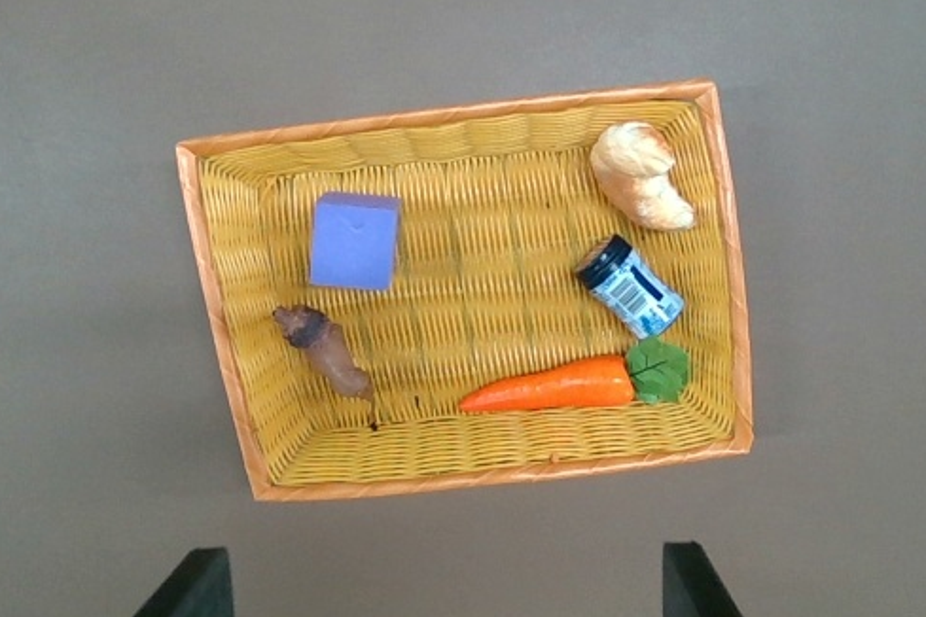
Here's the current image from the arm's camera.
With respect to the gripper tips, the lateral displacement of the yellow basket seen at (220, 307) is one hundred ninety-one millimetres to the left.
